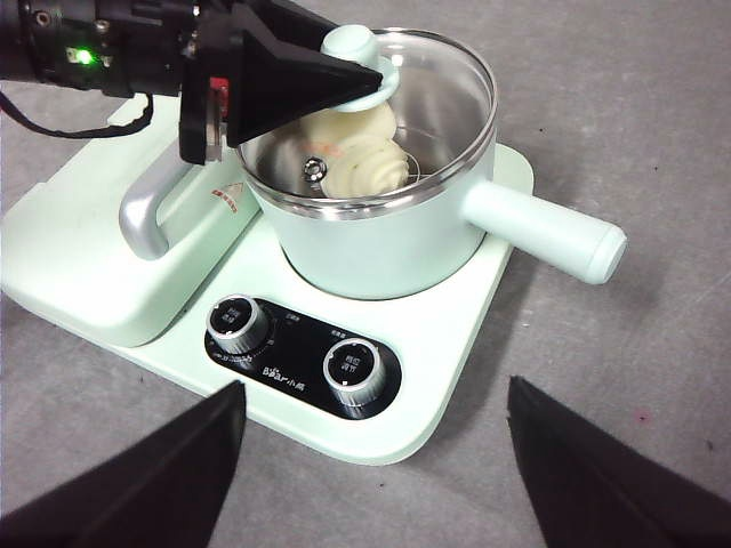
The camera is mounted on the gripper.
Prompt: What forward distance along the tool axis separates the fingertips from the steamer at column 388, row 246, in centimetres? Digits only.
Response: 17

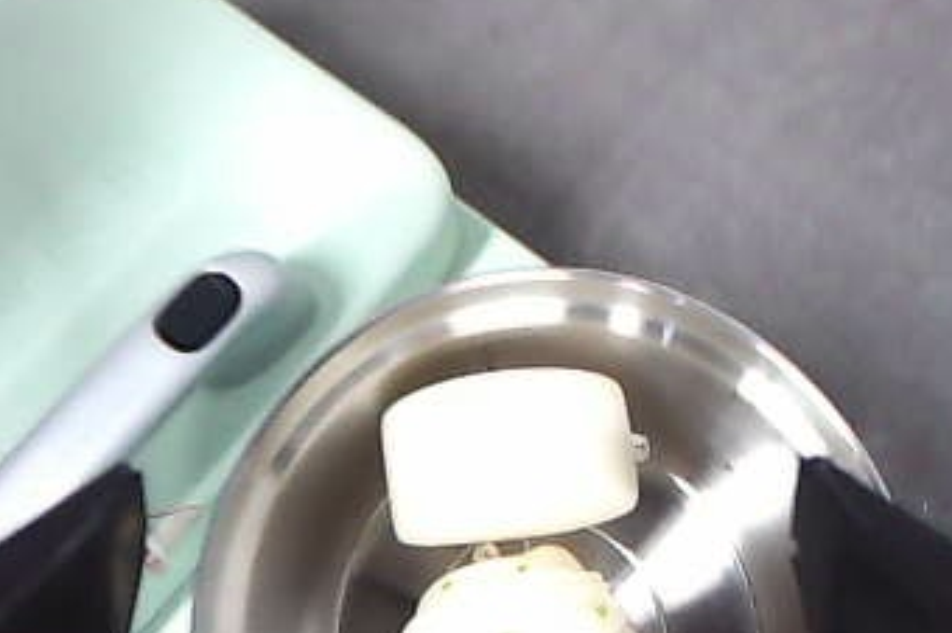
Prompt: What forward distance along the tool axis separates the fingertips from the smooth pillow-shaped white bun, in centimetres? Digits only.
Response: 15

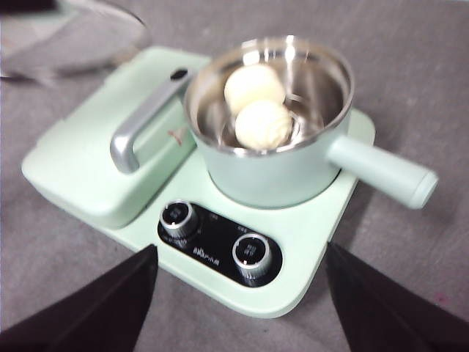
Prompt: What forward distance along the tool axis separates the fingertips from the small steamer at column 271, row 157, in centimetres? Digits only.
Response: 15

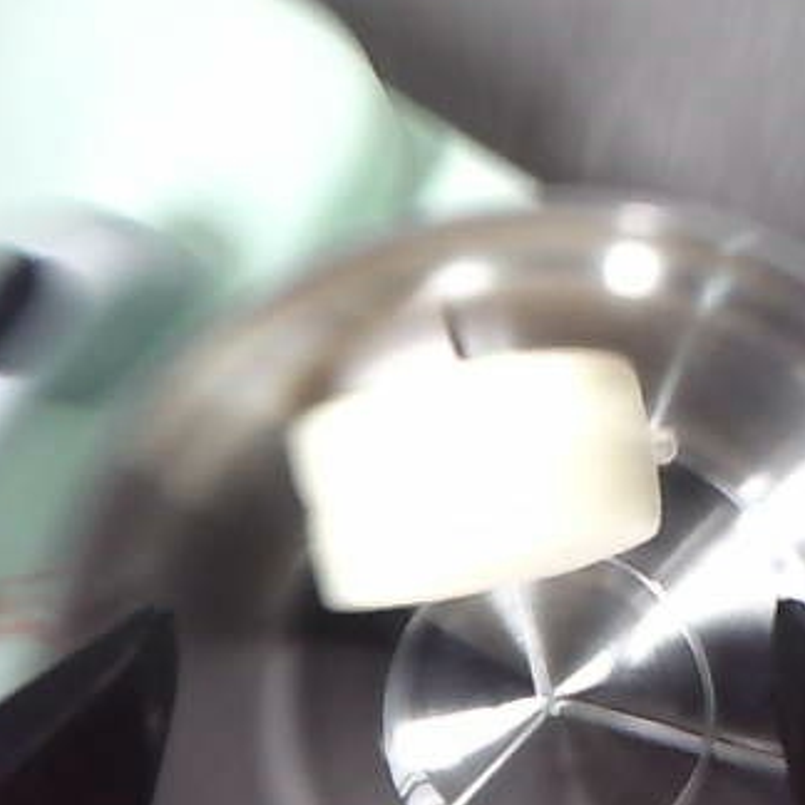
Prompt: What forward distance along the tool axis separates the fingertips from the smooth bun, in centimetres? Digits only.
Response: 5

